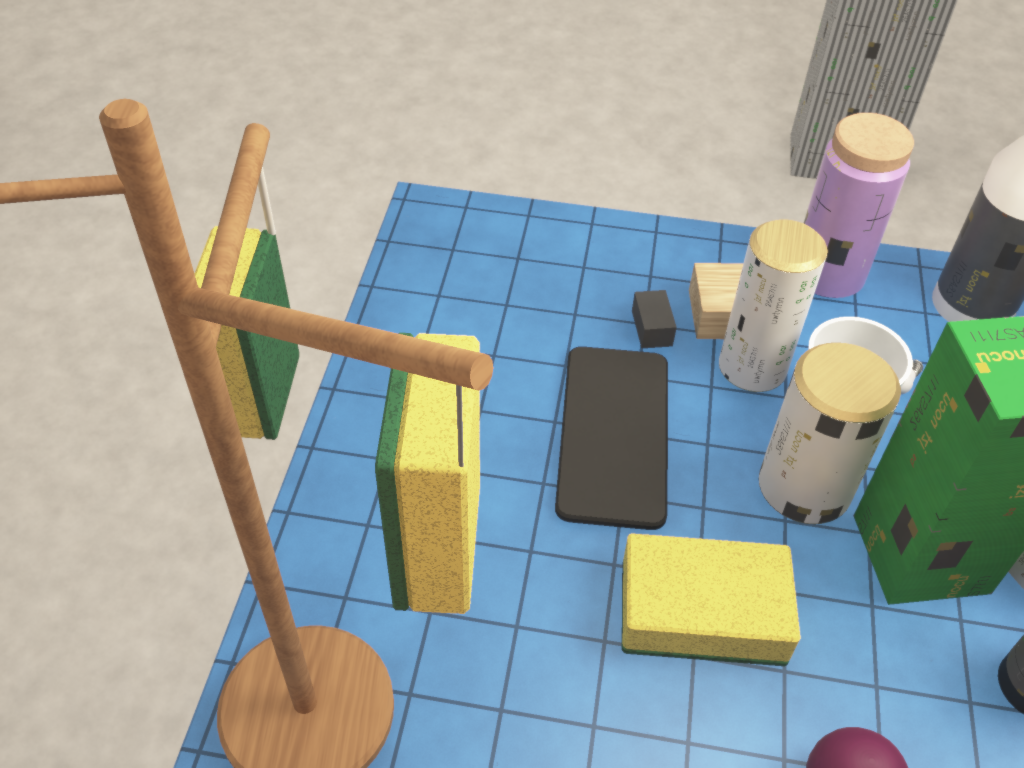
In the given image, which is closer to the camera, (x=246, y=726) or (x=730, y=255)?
(x=246, y=726)

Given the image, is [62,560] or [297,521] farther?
[62,560]

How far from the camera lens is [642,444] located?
765 mm

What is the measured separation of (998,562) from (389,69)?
227.2 cm

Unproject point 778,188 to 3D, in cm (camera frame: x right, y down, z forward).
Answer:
(60.3, -44.2, 238.3)

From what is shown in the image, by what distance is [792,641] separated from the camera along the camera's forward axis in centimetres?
63.8

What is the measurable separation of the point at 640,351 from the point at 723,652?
0.26 m

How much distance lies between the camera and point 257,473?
6.052 ft

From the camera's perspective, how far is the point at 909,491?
25.59 inches

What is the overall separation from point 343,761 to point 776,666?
273 millimetres

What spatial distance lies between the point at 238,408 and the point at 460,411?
0.22 m

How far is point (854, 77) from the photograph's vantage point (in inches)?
86.52

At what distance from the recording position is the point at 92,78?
8.544 ft

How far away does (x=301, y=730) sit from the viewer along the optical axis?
0.62 m

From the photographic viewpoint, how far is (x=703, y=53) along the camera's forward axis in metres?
2.73

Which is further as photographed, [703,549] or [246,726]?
[703,549]

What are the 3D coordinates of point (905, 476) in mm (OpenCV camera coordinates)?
(244, 57, 654)
